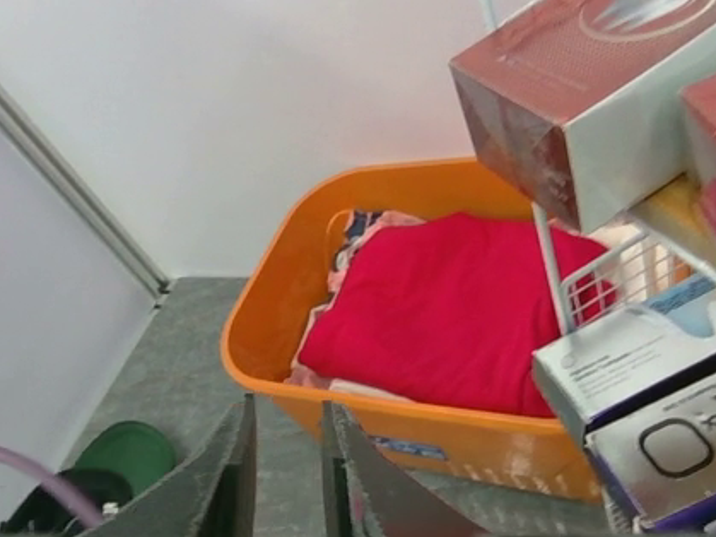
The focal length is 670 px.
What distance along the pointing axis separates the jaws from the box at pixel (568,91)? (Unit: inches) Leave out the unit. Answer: 2.8
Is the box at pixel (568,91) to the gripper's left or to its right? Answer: right
